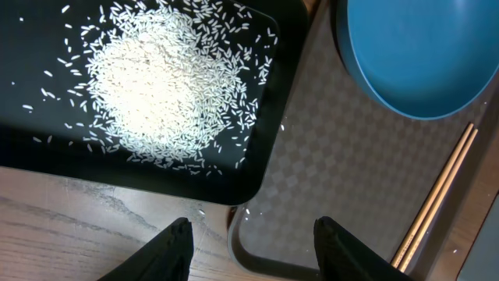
[INFO] the black tray at (32, 42) left-right relation to gripper: Left
[INFO] the black tray at (32, 42) offset from the gripper tips along pointing direction: 136 mm
[INFO] hand-cam up/down offset from the tool axis to the black tray at (32, 42): Up 55 mm
